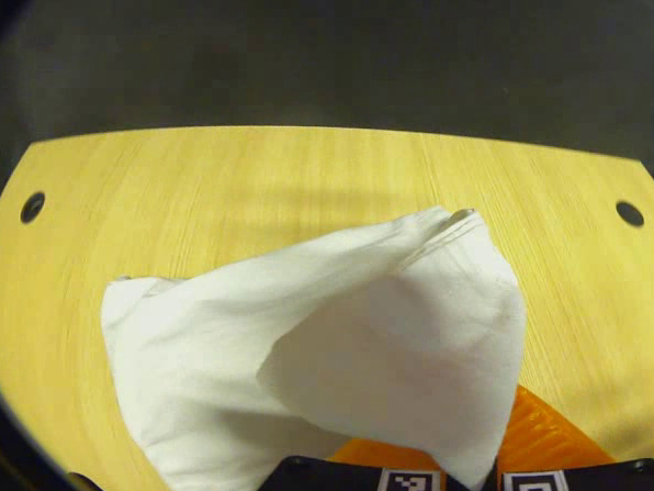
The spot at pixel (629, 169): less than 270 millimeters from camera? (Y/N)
N
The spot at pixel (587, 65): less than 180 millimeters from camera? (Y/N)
N
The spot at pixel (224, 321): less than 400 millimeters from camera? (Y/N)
Y
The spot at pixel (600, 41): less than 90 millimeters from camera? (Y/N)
N
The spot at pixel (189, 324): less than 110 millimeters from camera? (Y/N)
N
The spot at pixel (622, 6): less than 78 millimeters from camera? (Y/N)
N
